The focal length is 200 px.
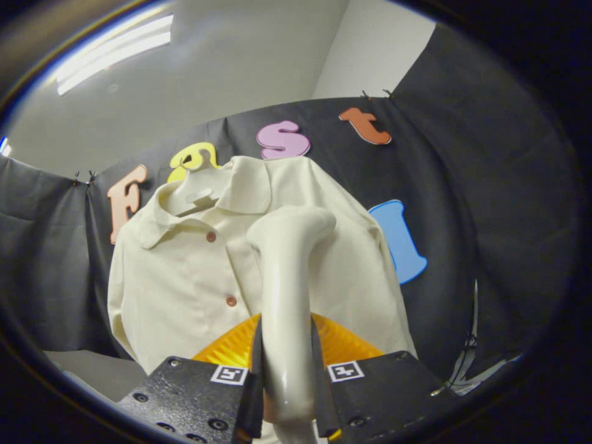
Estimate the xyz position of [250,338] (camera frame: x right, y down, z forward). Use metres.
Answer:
(-0.027, 0.079, 0.099)

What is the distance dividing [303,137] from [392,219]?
0.493 meters

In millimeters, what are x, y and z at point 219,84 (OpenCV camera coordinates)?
(-756, -1634, 1496)

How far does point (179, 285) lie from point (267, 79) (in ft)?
7.849

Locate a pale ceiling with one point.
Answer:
(235, 61)

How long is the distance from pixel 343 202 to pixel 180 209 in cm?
24.6

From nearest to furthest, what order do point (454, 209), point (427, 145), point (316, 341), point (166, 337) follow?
point (316, 341)
point (166, 337)
point (454, 209)
point (427, 145)

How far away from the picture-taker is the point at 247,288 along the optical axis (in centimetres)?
23.1

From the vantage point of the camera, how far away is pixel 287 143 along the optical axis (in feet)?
2.384

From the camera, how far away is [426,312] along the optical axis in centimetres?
49.5

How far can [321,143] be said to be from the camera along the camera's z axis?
738 millimetres

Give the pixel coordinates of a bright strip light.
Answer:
(116, 55)

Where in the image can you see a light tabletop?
(92, 370)

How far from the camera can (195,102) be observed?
157.0 centimetres

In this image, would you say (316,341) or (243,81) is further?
(243,81)

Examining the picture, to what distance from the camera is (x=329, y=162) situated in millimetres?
702

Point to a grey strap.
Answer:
(468, 354)

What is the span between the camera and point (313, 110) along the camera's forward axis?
2.738 ft

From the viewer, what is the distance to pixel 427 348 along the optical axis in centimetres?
45.1

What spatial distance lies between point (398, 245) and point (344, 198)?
41.2 centimetres

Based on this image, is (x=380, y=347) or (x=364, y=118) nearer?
(x=380, y=347)

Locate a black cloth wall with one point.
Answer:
(43, 259)
